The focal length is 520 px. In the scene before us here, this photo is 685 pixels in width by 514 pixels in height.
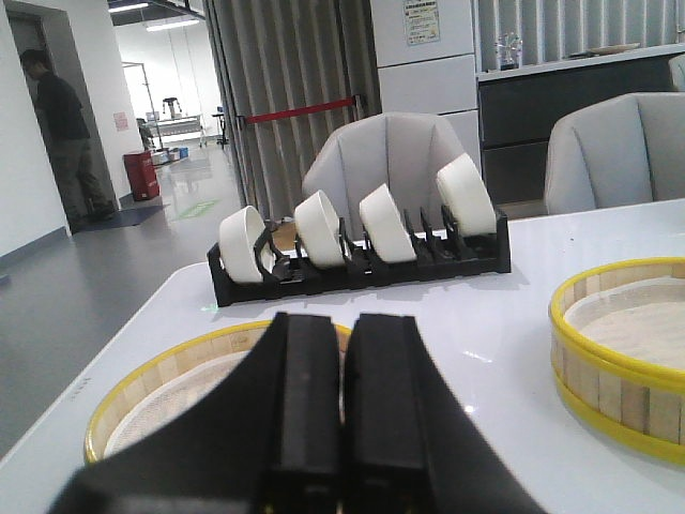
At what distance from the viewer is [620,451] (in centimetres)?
35.9

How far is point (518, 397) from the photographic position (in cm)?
43.3

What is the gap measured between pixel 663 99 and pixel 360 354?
119.8 centimetres

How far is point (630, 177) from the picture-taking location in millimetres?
1044

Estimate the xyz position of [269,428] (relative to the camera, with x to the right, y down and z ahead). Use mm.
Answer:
(-11, 28, 76)

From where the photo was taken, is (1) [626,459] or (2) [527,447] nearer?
(1) [626,459]

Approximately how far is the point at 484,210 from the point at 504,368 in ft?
0.840

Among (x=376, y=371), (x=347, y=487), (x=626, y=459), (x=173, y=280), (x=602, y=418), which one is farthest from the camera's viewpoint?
(x=173, y=280)

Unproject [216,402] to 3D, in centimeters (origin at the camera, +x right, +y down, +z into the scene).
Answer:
(-1.9, 2.6, 8.0)

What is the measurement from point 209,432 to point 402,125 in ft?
5.142

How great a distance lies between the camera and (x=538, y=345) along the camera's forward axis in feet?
1.663

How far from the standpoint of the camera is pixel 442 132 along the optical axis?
1.521 m

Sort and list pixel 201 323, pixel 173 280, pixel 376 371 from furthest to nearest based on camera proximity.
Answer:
pixel 173 280, pixel 201 323, pixel 376 371

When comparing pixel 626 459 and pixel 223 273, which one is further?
pixel 223 273

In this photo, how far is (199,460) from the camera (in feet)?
0.220

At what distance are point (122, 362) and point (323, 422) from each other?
23.24 inches

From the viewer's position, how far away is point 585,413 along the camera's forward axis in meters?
0.389

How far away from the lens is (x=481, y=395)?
442 millimetres

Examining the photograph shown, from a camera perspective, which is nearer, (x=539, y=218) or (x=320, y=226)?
(x=320, y=226)

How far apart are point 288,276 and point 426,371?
649mm

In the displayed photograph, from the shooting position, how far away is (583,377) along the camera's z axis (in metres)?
0.387

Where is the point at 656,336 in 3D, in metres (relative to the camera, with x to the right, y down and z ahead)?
(0.260, 0.086, 0.440)

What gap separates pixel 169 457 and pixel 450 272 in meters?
0.646
